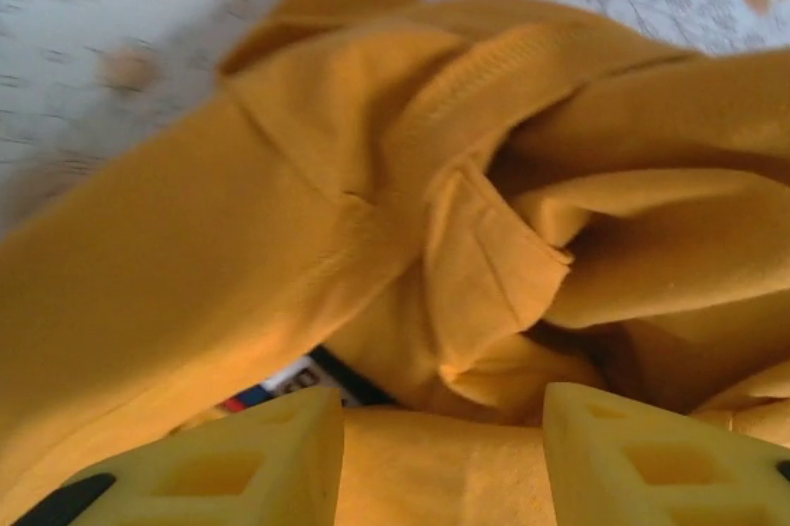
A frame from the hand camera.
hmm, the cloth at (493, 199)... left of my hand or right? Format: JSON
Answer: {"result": "right"}
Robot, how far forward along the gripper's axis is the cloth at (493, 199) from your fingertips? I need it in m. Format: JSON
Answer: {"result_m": 0.057}
